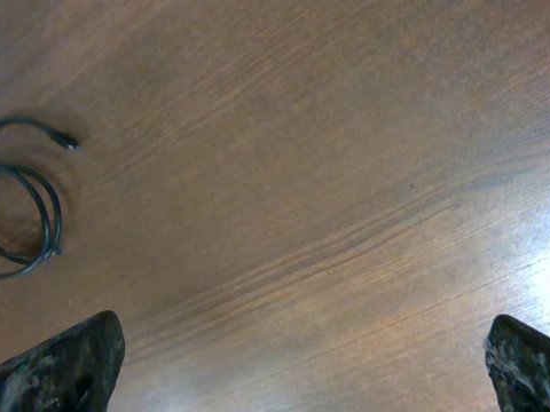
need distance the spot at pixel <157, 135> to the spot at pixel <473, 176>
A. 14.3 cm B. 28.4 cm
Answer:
B
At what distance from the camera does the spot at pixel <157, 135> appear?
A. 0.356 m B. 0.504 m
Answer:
A
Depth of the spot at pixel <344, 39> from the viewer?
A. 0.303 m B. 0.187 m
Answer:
A
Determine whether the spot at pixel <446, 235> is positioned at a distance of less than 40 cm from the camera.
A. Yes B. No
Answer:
A
